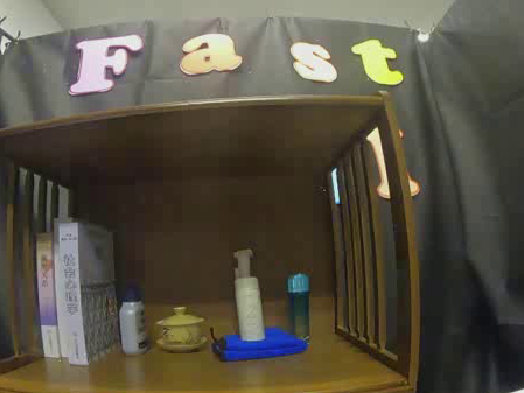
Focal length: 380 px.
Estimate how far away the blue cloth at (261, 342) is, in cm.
61.3
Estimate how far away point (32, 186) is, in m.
0.611
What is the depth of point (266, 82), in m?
1.307
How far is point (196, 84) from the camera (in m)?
1.304
